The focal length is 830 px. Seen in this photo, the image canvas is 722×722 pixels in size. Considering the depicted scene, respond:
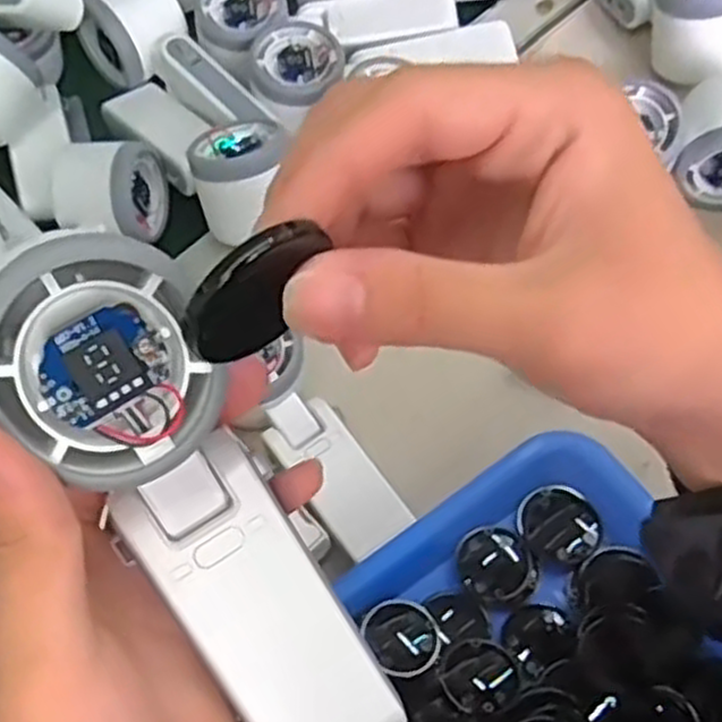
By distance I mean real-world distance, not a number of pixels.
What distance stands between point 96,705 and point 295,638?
6.7 centimetres

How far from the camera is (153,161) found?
0.53m

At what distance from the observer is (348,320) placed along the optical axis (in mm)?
187

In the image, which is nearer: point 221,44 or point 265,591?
point 265,591

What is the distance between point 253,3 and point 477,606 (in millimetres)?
401

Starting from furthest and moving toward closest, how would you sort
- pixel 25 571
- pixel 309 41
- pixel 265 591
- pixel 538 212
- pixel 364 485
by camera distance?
pixel 309 41
pixel 364 485
pixel 265 591
pixel 538 212
pixel 25 571

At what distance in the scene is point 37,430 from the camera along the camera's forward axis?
0.19 m

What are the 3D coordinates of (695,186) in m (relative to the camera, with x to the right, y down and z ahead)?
(0.192, -0.097, 0.515)

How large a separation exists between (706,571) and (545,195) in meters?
0.12

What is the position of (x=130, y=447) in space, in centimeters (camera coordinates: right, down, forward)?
(-5.6, 2.1, 19.7)

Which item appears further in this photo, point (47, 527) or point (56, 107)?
point (56, 107)

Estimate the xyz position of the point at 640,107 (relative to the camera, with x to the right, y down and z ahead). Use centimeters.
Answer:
(15.3, -13.6, 49.5)

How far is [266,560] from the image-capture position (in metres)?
0.22

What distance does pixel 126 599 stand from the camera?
0.23 m

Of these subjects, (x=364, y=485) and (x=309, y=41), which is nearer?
(x=364, y=485)

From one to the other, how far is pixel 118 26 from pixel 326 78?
13.7 cm

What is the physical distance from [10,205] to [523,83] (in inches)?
15.82

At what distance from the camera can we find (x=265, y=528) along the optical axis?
0.736ft

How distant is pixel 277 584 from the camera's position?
0.23 meters

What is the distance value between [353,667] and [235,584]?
42mm

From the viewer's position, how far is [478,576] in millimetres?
450

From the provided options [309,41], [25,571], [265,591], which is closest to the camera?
[25,571]

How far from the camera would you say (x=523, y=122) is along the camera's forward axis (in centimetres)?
19.8
